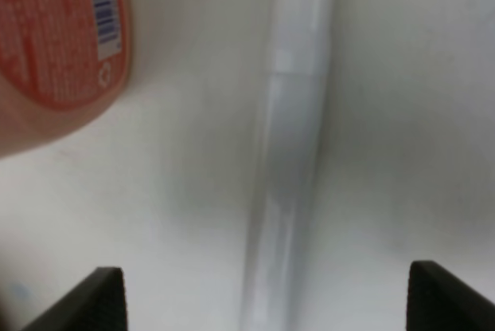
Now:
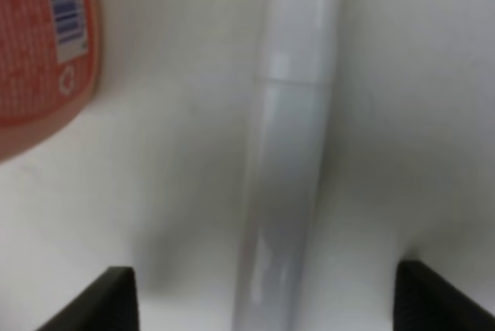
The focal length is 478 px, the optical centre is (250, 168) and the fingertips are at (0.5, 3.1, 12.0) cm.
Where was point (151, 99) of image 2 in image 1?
[174, 91]
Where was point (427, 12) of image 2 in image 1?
[408, 12]
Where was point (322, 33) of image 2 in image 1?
[318, 32]
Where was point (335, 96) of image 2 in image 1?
[329, 86]
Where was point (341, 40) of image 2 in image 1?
[334, 37]
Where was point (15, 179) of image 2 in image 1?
[55, 160]
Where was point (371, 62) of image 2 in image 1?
[360, 56]
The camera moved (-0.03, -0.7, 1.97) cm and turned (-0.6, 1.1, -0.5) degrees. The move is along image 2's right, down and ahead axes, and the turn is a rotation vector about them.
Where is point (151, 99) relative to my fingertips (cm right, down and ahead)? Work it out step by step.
In image 1: (174, 91)
Lens distortion: small
With the camera's turn undone = (174, 91) rotated by (0.6, -1.1, 0.5) degrees = (165, 85)
Shift in x = 165 − 151 = 14 px
Pixels from centre = 165 − 250 = -85 px
Depth = (focal length × move right − pixels from centre × move ahead) ÷ shift = (478 × (-0.03) − (-85) × 1.97) ÷ 14 = (-14.34 − (-167.45)) ÷ 14 = 153.11 ÷ 14 = 10.9 cm
Right of the camera = (x − centre x) × depth ÷ focal length = (151 − 250) × 10.9 ÷ 478 = -2.3 cm
Down from the camera = (y − centre y) × depth ÷ focal length = (99 − 168) × 10.9 ÷ 478 = -1.6 cm
Offset = (right, down, depth) − fingertips = (-2.3, -1.6, 10.9) − (0.5, 3.1, 12.0) = (-2.8, -4.7, -1.1) cm
Between the fingers? no
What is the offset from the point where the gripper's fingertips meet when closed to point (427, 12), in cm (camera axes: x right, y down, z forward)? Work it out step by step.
In image 1: (408, 12)
Lens distortion: small
With the camera's turn undone = (408, 12) rotated by (0.6, -1.1, 0.5) degrees = (400, 9)
Shift in x = 400 − 427 = -27 px
Pixels from centre = 400 − 250 = 150 px
Depth = (focal length × move right − pixels from centre × move ahead) ÷ shift = (478 × (-0.03) − 150 × 1.97) ÷ (-27) = (-14.34 − 295.5) ÷ (-27) = -309.84 ÷ (-27) = 11.5 cm
Right of the camera = (x − centre x) × depth ÷ focal length = (427 − 250) × 11.5 ÷ 478 = 4.3 cm
Down from the camera = (y − centre y) × depth ÷ focal length = (12 − 168) × 11.5 ÷ 478 = -3.8 cm
Offset = (right, down, depth) − fingertips = (4.3, -3.8, 11.5) − (0.5, 3.1, 12.0) = (3.8, -6.9, -0.5) cm
Between the fingers? no
